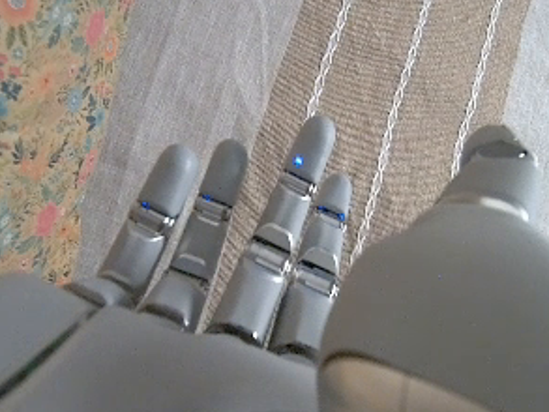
estimated 3D distance, the surface at (x=461, y=124) to the surface at (x=497, y=107) (cm): 6.9
the surface at (x=497, y=107) distance to camera (cm): 60.8
the surface at (x=233, y=100) depth estimate (cm): 51.3
the surface at (x=139, y=137) camera distance (cm): 48.1
the surface at (x=30, y=148)-the surface at (x=461, y=124) closer to camera: surface at (x=30, y=148)
3D dist the surface at (x=30, y=148) to the surface at (x=130, y=113) (cm): 24.9
camera distance the surface at (x=130, y=113) minus the surface at (x=60, y=145) (cm): 20.2
